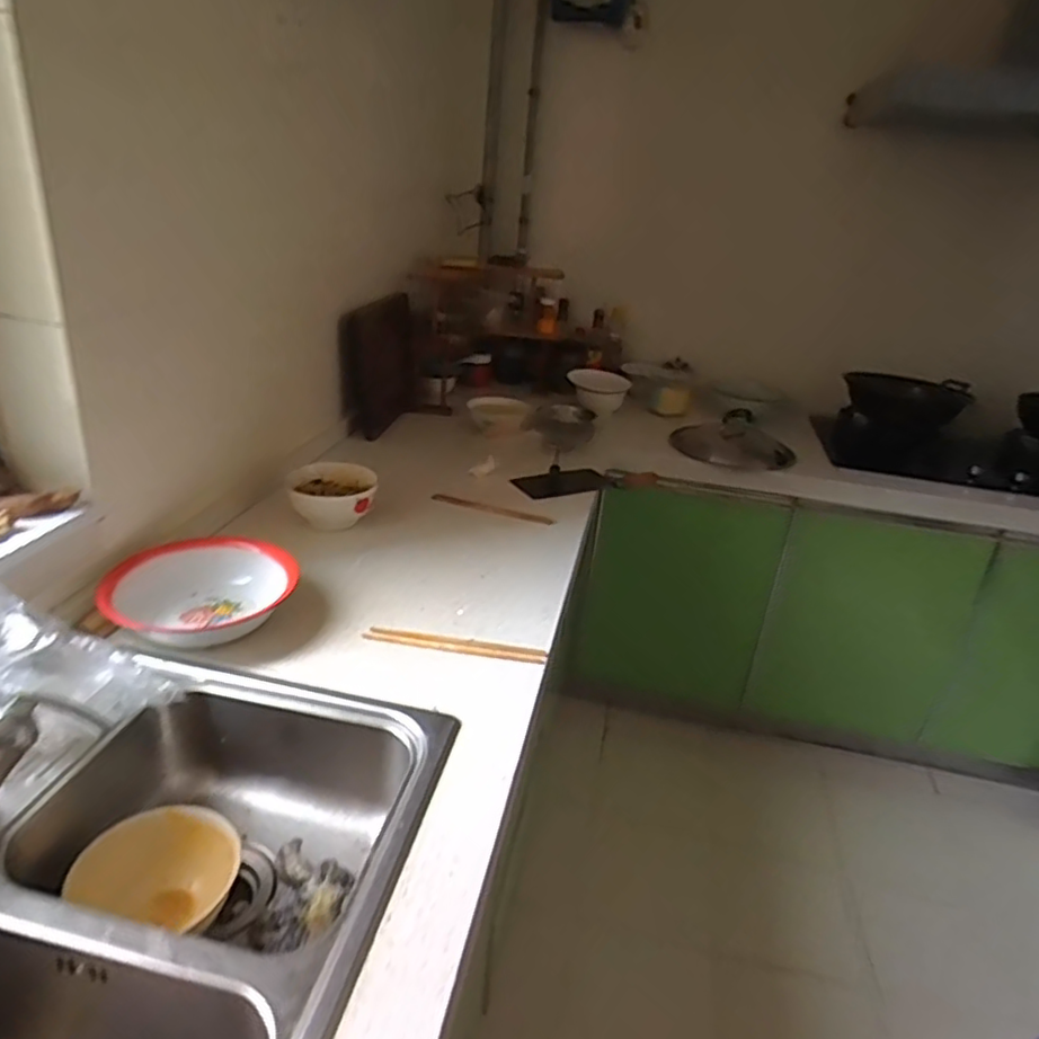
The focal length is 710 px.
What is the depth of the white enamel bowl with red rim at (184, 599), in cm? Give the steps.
Edge pixels: (96, 589), (295, 589)
Real size: about 27.0 cm
Apparent size = 295 - 96 = 199 px
Distance from the camera = focal length * real size / apparent size = 710 * 27.0 / 199 = 96.3 cm
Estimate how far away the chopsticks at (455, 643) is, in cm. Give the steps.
Edge pixels: (365, 632), (547, 658)
Real size: about 24.3 cm
Apparent size = sqrt((547 - 365)^2 + (658 - 632)^2) = 184 px
Distance from the camera = focal length * real size / apparent size = 710 * 24.3 / 184 = 93.8 cm
